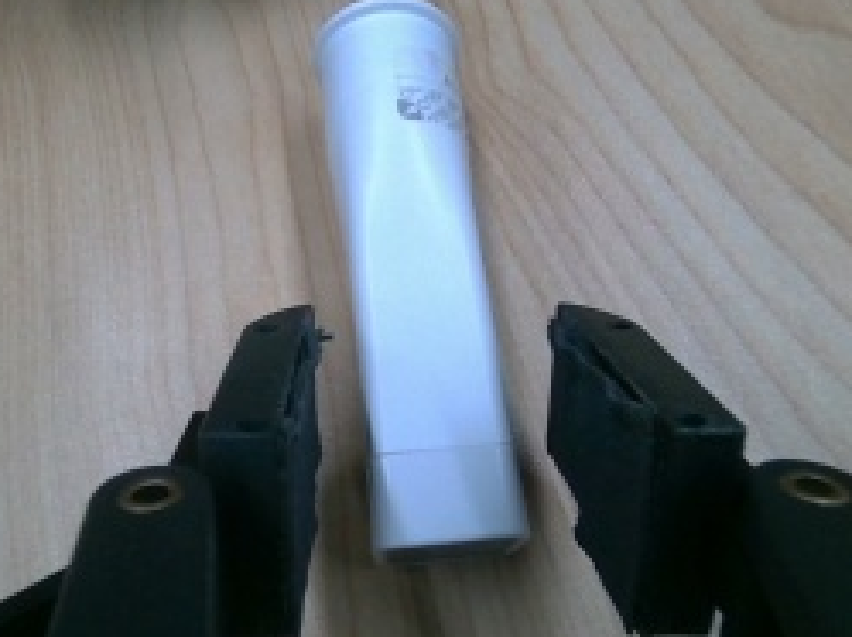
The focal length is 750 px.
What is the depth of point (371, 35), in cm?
12.3
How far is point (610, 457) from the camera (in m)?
0.077
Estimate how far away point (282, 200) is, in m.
0.138
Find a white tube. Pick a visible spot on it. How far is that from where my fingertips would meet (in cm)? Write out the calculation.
Where the fingertips would meet: pixel (430, 354), depth ≈ 11.2 cm
White tube: pixel (422, 261), depth ≈ 10.7 cm
Ahead = object depth - fingertip depth = 10.7 - 11.2 = -0.5 cm
Right of the fingertips ≈ -0.2 cm
Down from the fingertips ≈ -1.4 cm
Straight-line distance = √(ahead² + right² + down²) = √((-0.5)² + (-0.2)² + (-1.4)²) = 1.5 cm
